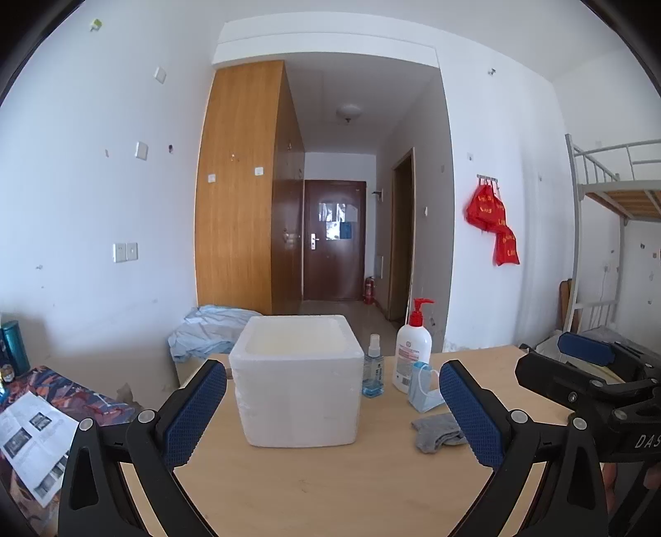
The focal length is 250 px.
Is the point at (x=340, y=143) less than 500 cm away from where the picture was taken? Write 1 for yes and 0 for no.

1

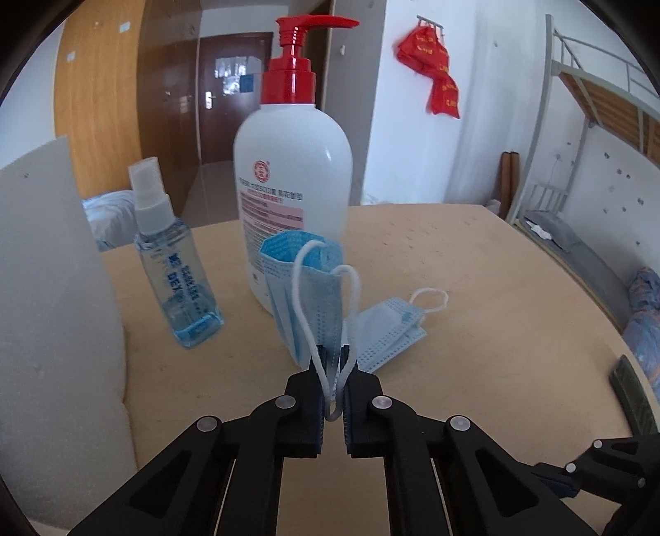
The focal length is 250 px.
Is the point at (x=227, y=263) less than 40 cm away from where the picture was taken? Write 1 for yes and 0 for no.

1

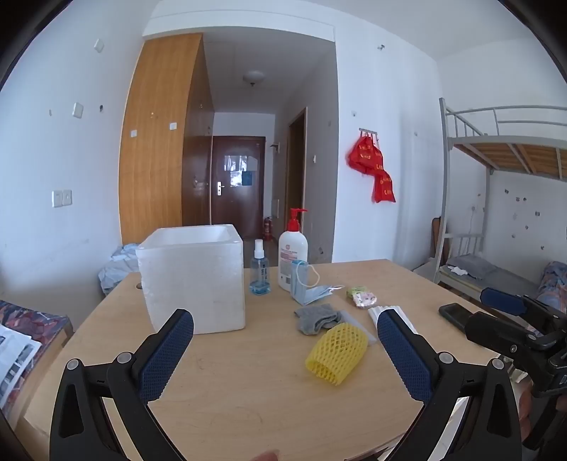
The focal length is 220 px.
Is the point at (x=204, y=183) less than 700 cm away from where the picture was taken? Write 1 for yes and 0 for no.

1

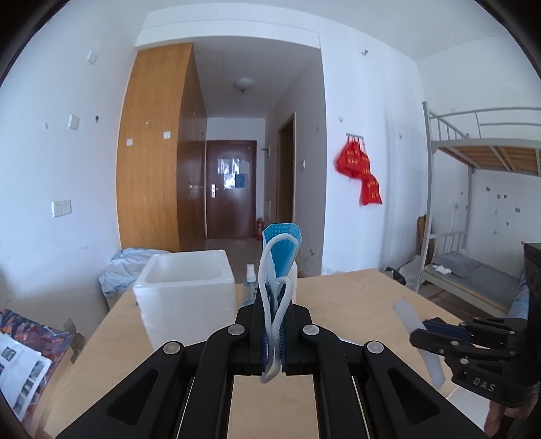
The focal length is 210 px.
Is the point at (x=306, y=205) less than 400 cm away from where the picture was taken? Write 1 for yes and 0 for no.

1

